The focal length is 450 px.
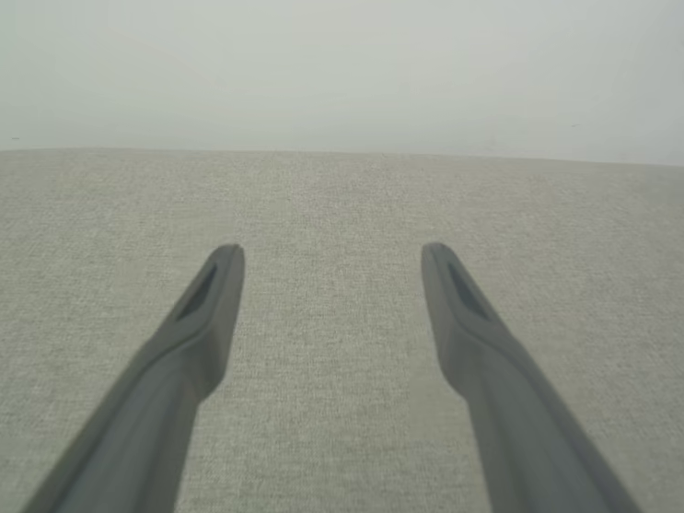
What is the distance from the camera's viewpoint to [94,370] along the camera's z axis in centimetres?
22.2

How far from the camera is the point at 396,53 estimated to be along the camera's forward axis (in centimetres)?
54.2

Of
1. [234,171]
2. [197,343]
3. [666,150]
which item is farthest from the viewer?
[666,150]

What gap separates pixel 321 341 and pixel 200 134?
44.7 centimetres

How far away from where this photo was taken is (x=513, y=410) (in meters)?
0.069

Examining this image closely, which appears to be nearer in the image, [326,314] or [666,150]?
[326,314]

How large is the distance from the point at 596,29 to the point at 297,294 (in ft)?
1.731

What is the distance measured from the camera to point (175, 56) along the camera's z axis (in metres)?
0.534

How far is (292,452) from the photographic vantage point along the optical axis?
0.641 ft

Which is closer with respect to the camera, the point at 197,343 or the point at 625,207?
the point at 197,343

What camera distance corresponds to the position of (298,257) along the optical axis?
29.6 centimetres

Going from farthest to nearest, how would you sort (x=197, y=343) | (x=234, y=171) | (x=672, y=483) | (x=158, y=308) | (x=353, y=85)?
(x=353, y=85) > (x=234, y=171) > (x=158, y=308) > (x=672, y=483) > (x=197, y=343)

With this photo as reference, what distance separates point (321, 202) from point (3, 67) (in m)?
0.478

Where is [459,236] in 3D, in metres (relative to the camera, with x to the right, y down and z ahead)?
(0.083, -0.015, 0.320)

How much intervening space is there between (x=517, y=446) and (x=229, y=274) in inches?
2.38

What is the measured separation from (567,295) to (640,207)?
154 mm

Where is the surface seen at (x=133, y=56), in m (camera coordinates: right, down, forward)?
(-0.253, -0.243, 0.533)

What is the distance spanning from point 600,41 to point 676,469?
531mm

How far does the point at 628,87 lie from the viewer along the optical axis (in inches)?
22.77

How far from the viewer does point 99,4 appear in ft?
1.626

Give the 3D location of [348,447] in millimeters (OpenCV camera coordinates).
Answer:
(3, 81, 198)

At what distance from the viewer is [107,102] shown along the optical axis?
56.6cm

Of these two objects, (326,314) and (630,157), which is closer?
(326,314)
